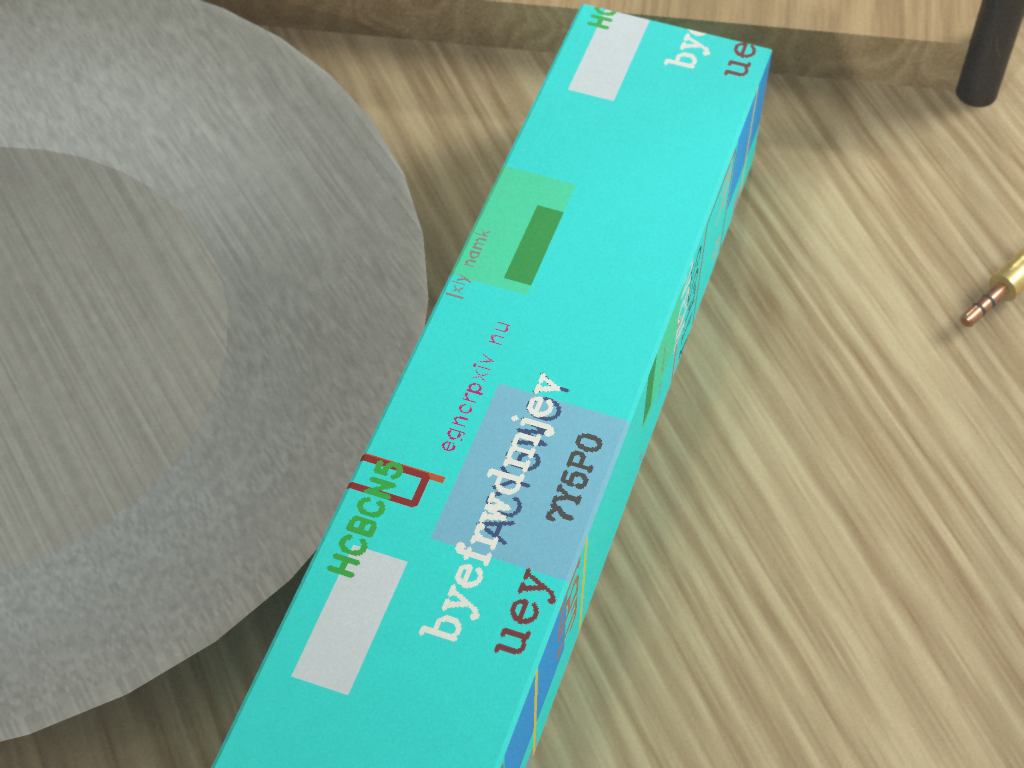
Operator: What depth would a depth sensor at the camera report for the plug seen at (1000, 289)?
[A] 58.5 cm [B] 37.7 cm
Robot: B
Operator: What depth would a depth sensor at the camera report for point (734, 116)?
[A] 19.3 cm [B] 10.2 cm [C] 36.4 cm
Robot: C
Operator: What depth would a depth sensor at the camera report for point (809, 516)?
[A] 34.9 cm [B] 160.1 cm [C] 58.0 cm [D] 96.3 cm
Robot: A
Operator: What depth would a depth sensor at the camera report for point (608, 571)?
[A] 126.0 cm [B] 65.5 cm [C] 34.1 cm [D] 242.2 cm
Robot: C
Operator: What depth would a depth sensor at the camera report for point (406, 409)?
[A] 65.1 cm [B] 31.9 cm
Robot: B
